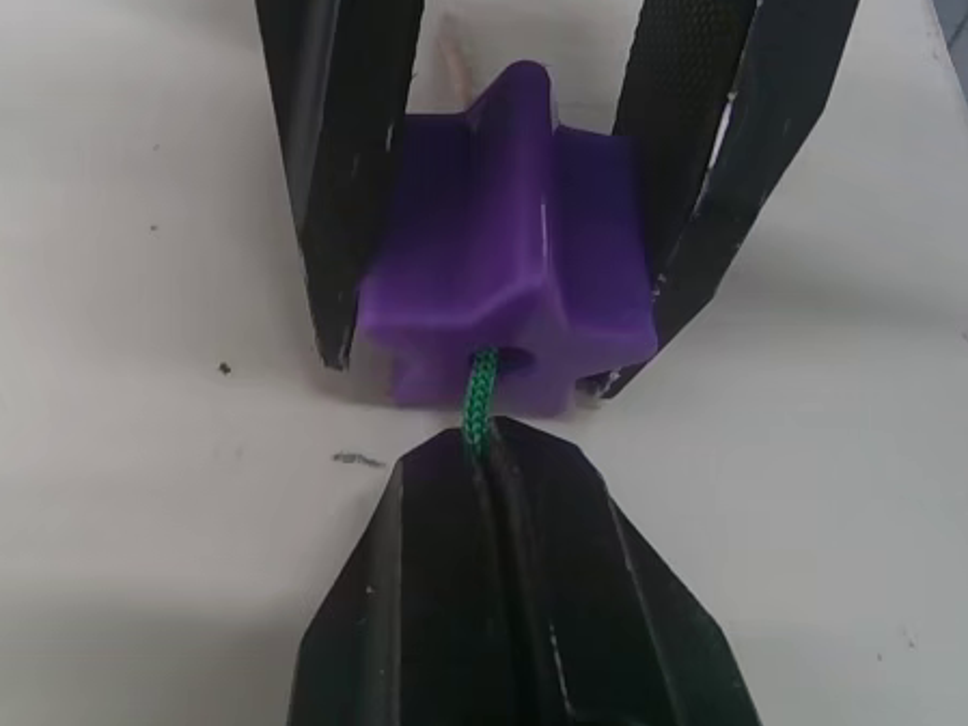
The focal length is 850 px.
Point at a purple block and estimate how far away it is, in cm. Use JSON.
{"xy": [512, 253], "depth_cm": 8.3}
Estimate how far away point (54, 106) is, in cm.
11.5
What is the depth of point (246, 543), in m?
0.09
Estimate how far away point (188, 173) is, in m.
0.11
